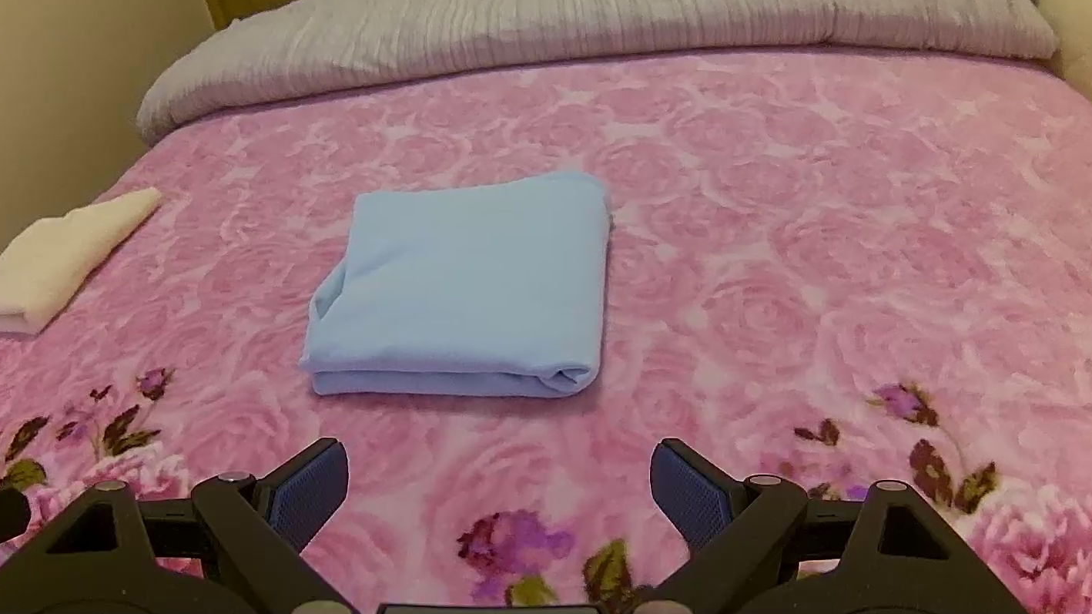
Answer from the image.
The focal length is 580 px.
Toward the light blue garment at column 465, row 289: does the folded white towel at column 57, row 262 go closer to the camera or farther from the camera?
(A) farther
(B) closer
B
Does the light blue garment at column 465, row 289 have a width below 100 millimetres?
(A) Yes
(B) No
B
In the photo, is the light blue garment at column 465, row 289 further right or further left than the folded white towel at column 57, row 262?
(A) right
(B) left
A
